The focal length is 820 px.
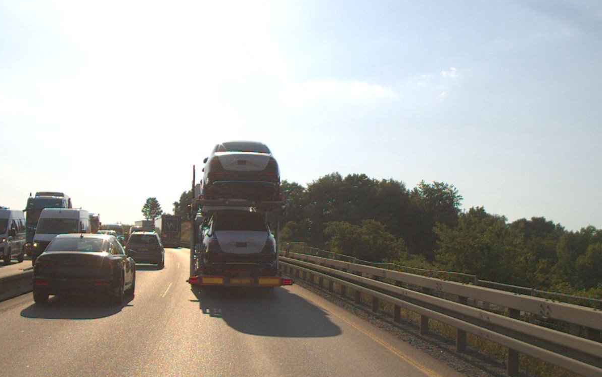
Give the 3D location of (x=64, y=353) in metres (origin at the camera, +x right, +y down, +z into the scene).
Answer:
(-2.99, 1.98, 10.07)

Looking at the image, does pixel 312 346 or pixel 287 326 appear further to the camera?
pixel 287 326

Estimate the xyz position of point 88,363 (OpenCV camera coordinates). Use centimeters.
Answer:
(-251, 196, 943)

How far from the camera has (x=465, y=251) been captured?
41518 millimetres

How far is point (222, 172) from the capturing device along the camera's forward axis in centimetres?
1933

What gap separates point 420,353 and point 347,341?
1.50 meters

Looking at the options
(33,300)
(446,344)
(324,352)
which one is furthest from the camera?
(33,300)

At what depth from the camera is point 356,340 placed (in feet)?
39.3

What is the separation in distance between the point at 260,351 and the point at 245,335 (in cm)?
178

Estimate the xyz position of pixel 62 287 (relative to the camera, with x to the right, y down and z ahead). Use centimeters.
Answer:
(-461, 181, 1549)

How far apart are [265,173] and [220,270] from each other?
3.08 m

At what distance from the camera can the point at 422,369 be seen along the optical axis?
31.4 ft

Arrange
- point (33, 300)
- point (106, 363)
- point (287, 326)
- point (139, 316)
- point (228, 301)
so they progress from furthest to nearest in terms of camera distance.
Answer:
1. point (228, 301)
2. point (33, 300)
3. point (139, 316)
4. point (287, 326)
5. point (106, 363)

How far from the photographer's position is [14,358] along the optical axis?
31.3 feet

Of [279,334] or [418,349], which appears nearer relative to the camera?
[418,349]

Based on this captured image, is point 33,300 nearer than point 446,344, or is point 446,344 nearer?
point 446,344

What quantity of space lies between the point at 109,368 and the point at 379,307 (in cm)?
958

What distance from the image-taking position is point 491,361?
34.5 ft

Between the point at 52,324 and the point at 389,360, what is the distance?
5.92m

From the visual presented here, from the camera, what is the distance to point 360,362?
32.9ft

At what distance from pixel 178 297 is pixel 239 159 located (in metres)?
3.53

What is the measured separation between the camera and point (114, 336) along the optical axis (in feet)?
38.9

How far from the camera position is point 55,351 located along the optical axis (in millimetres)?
10283
